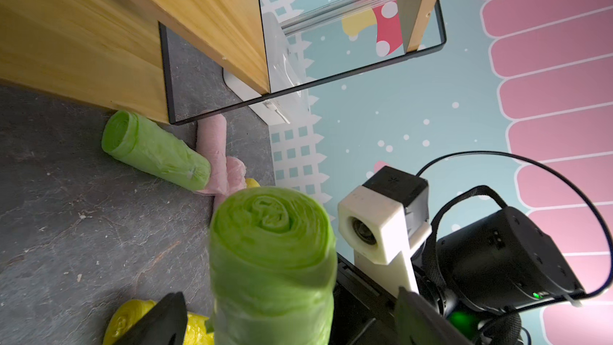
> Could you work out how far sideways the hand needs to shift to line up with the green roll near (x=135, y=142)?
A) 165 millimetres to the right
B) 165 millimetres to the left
B
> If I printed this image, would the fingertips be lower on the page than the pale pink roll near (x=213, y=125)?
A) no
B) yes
B
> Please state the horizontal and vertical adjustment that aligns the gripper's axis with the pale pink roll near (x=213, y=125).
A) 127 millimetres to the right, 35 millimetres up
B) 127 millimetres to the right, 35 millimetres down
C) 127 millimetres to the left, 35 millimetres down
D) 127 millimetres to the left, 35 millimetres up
C
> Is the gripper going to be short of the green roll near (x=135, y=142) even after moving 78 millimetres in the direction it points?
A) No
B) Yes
B
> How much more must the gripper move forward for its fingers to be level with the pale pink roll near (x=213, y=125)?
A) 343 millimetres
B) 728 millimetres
A
